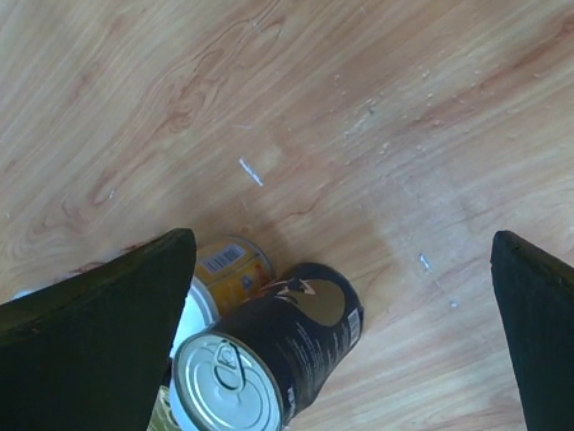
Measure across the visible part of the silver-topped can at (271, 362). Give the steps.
Actual size ≈ 7.0 cm
Edges: (226, 316), (311, 402)
Size in pixels = √((311 − 226)² + (402 − 316)²) = 121 px
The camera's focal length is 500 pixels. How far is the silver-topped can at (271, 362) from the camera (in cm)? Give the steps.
Depth = focal length × actual size ÷ size in pixels = 500 × 7.0 ÷ 121 = 28.9 cm
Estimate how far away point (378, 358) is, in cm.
35.6
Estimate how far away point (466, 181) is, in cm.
30.0
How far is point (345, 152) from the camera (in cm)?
32.9
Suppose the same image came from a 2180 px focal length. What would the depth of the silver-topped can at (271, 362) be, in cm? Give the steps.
Depth = focal length × actual size ÷ size in pixels = 2180 × 7.0 ÷ 121 = 126.1 cm
